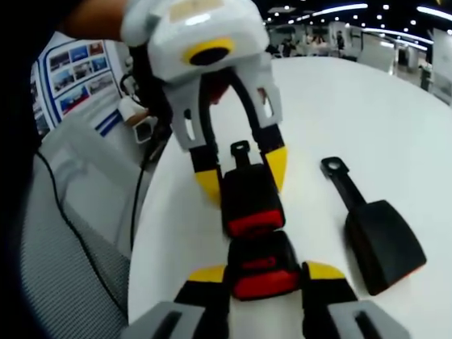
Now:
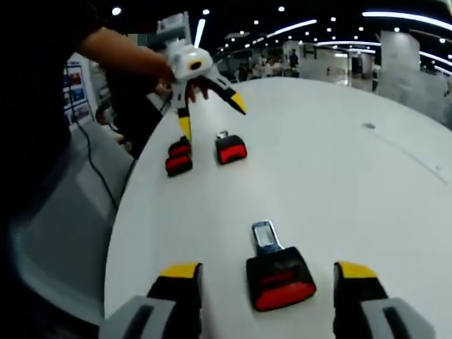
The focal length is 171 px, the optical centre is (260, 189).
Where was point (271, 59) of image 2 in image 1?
[317, 38]
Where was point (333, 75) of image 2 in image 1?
[381, 64]
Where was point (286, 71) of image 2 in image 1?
[334, 52]
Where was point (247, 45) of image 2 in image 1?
[291, 21]
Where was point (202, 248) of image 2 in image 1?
out of view
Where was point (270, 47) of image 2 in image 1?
[315, 26]
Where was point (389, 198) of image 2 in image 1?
out of view
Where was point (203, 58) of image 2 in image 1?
moved
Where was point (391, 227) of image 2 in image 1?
out of view
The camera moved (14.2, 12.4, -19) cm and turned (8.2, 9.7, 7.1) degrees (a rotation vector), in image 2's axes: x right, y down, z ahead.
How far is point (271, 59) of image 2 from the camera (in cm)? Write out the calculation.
Same point in image 1: (317, 38)
Lens distortion: too large to triangulate
Depth ≈ 441.7 cm
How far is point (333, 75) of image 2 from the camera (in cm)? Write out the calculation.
Same point in image 1: (381, 64)
Lens distortion: too large to triangulate
Depth ≈ 411.6 cm
